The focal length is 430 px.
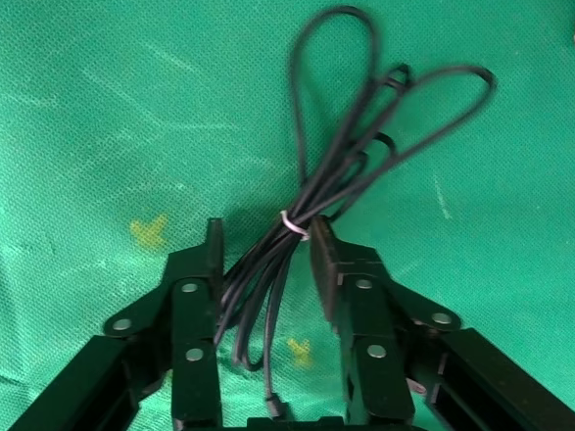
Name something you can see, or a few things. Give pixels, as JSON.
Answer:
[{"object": "small white tie", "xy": [292, 225]}, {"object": "cord", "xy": [357, 143]}]

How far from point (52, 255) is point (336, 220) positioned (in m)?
0.110

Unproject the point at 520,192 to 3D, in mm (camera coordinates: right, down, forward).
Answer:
(102, -10, 201)

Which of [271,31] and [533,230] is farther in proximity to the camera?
[533,230]

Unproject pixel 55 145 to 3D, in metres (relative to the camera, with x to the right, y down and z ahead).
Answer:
(-0.079, -0.024, 0.139)

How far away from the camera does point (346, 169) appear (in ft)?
0.544

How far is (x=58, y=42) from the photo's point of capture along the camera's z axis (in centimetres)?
13.3

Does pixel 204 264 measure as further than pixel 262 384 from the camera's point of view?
No

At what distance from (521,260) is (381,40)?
0.121m

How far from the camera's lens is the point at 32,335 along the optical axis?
0.148 meters

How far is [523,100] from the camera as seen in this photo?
0.629 ft

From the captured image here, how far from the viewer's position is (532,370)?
8.92 inches

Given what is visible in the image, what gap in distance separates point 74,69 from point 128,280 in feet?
0.251

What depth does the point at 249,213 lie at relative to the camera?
16.4cm

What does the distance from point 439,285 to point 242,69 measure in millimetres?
127

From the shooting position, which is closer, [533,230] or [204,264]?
[204,264]

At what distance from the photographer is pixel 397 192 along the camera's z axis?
0.599 feet

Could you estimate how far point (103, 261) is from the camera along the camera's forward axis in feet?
0.495
